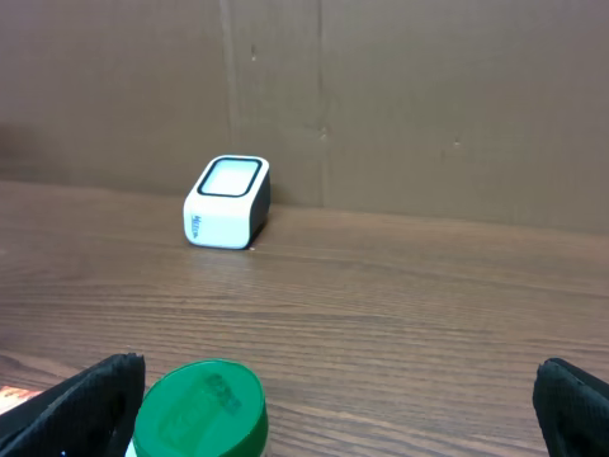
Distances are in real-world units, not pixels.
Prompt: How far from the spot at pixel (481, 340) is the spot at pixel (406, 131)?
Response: 12.5 inches.

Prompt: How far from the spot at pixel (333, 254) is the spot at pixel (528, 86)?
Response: 13.0 inches.

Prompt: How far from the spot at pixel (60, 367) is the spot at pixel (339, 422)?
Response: 9.5 inches.

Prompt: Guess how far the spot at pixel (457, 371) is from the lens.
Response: 13.1 inches.

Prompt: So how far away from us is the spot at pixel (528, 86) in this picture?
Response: 19.8 inches.

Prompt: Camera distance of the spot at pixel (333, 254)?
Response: 20.6 inches.

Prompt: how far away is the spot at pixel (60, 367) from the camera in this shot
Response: 14.3 inches.

